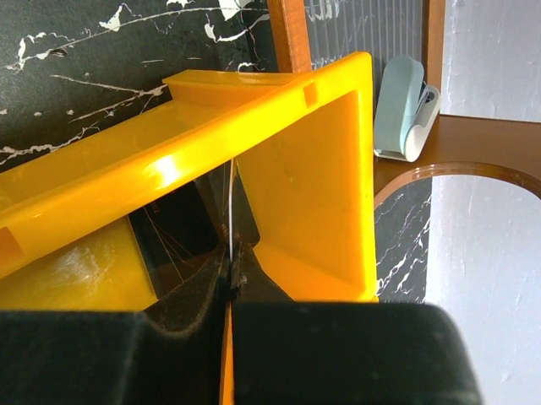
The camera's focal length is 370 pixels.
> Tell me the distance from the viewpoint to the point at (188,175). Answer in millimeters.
86 millimeters
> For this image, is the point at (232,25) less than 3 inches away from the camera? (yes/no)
no
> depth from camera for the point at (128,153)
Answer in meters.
0.114 meters
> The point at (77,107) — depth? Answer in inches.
5.3 inches
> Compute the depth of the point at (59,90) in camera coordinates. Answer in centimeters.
13.0 centimeters
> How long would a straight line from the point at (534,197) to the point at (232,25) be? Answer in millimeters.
371 millimeters
